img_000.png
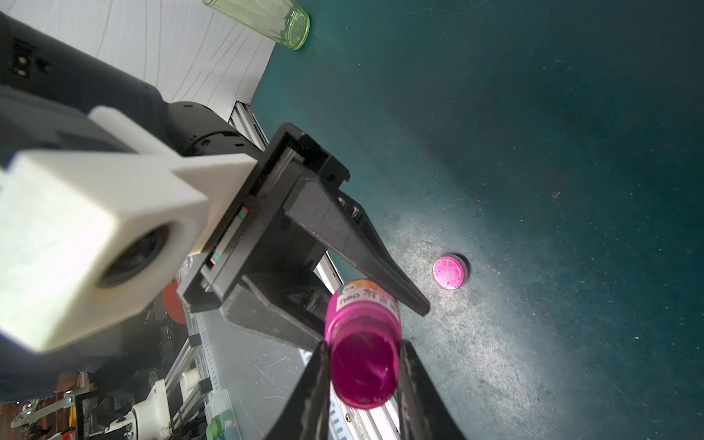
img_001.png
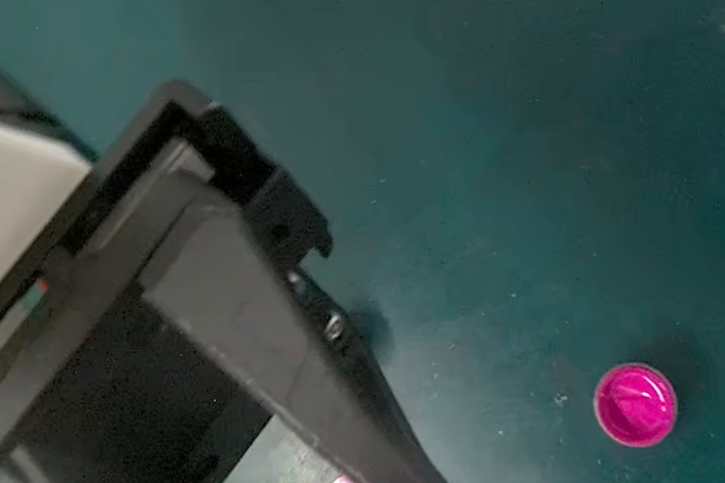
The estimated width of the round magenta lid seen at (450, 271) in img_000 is 1.5 in.
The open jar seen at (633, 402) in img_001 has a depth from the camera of 11.7 in.
